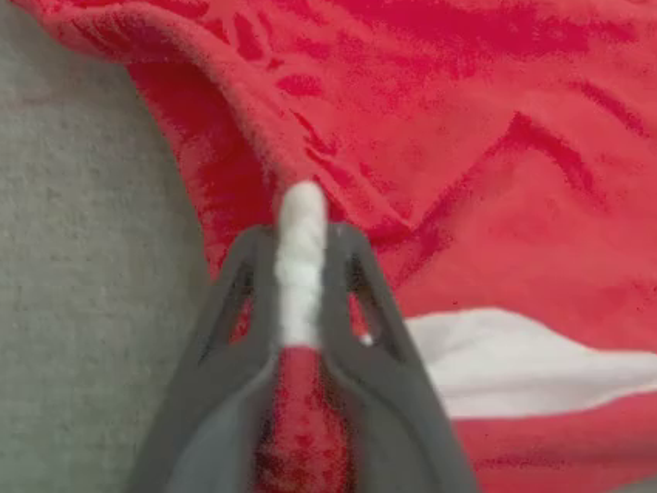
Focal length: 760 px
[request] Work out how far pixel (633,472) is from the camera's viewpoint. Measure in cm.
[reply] About 16.2 cm
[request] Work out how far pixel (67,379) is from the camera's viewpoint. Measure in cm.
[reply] About 13.2 cm
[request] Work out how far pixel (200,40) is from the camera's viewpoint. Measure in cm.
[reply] About 14.7 cm
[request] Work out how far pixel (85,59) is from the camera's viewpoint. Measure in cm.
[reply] About 17.2 cm
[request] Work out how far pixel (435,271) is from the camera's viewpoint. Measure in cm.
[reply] About 15.3 cm
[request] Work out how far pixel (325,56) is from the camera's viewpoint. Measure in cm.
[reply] About 18.2 cm
